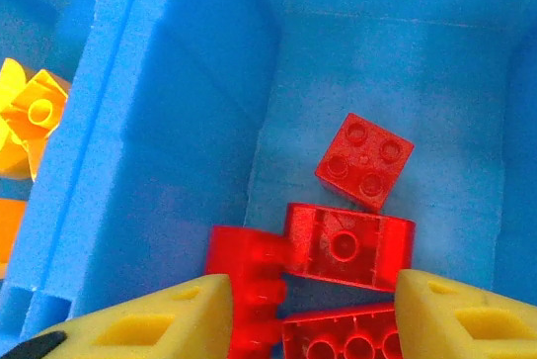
(1) is it lined up with the red bricks at (x=348, y=244) within 3 cm or not
1) No
2) Yes
Solution: 1
(2) Estimate depth: the red bricks at (x=348, y=244).
1) 16.5 cm
2) 34.5 cm
Solution: 1
